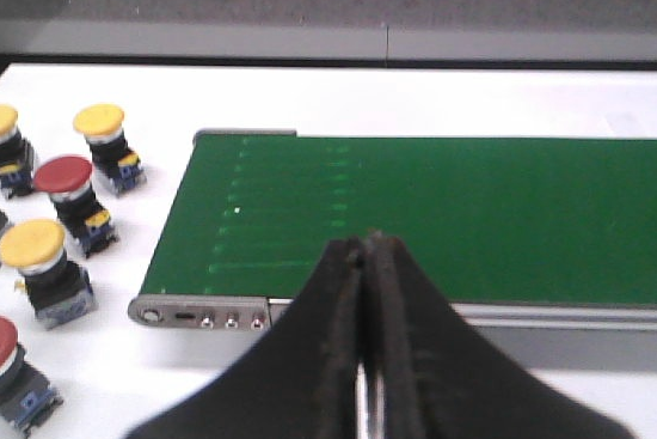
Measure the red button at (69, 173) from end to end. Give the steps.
True size ≈ 3.8 cm
Endpoints: (34, 176), (91, 172)
Size in the image = √((91 - 34)² + (176 - 172)²) = 57 px
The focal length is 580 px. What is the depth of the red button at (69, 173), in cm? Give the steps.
Depth = focal length · true size / size in the image = 580 · 3.8 / 57 = 38.7 cm
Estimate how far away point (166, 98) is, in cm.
59.9
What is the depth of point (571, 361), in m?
0.382
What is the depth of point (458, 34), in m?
0.614
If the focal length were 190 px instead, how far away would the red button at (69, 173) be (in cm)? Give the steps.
Depth = focal length · true size / size in the image = 190 · 3.8 / 57 = 12.7 cm
